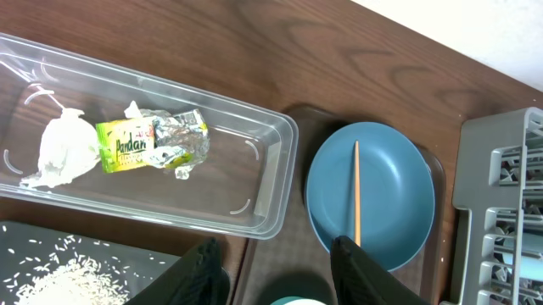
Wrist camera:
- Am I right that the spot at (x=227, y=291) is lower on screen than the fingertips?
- Yep
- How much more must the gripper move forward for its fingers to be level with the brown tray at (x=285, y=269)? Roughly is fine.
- ~19 cm
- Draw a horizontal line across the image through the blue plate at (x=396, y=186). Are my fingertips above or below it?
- Below
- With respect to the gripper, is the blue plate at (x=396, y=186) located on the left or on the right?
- Right
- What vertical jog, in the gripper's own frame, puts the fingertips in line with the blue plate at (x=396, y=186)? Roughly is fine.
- Down by 16 cm
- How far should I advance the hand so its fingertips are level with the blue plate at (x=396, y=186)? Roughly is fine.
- ~29 cm
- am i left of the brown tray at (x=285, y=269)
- Yep
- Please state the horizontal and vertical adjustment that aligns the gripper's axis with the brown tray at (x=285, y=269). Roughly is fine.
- Right by 2 cm; down by 23 cm
